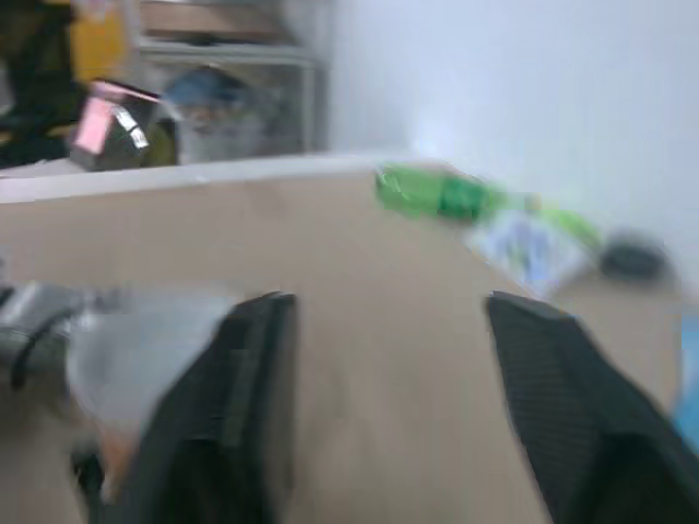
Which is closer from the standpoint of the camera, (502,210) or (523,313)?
(523,313)

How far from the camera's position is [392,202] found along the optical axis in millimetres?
647

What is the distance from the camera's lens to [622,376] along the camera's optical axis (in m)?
0.068

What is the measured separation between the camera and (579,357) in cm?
7.0

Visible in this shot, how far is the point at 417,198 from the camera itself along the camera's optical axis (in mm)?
625

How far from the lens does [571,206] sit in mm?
594

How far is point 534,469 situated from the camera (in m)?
0.079

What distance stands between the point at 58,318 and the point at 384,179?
46.2 centimetres

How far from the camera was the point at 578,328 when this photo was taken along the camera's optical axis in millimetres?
77

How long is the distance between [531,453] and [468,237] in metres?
0.512

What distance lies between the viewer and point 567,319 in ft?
0.258

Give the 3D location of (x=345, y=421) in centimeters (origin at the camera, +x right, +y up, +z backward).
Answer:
(-0.3, -11.2, -30.1)

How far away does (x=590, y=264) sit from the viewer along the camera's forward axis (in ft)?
1.684

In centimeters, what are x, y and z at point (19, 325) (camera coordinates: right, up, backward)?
(-21.8, -4.2, -27.8)

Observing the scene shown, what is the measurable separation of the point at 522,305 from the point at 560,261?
44.7 cm

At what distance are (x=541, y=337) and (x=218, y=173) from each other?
0.782 meters

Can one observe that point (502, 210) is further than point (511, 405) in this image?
Yes

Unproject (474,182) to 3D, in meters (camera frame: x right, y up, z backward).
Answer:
(0.177, 0.114, -0.607)

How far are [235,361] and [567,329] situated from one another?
58 mm

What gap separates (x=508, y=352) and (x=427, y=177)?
56.3 centimetres
